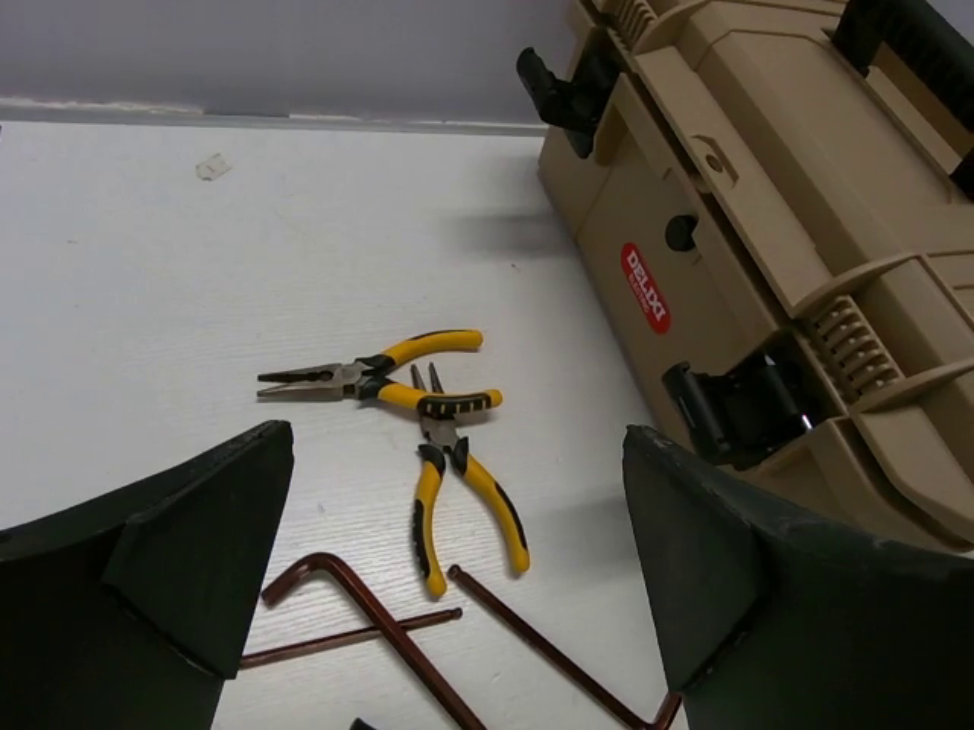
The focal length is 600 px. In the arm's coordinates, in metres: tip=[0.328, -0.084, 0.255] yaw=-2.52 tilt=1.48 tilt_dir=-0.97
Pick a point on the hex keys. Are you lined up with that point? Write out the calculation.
Hex keys: pixel (382, 630)
Where the gripper would land if lowered straight down: (365, 623)
Gap right in the picture ≈ 0.009 m
Gap up in the picture ≈ -0.005 m
Picture right, in the arm's axes = (cos(yaw), sin(yaw)) = (cos(-2.52), sin(-2.52)) = (-0.813, -0.582)
Picture up, in the arm's axes = (-sin(yaw), cos(yaw)) = (0.582, -0.813)
Move = gap right · picture right + gap up · picture up = 0.009 · (-0.813, -0.582) + (-0.005) · (0.582, -0.813) = (-0.010, -0.001) m
Goal = tip + move = (0.328, -0.084) + (-0.010, -0.001) = (0.318, -0.085) m
Distance to move = √((-0.010)² + (-0.001)²) = 0.010 m
Lined up (within 0.02 m)? 0.010 < 0.02, so yes
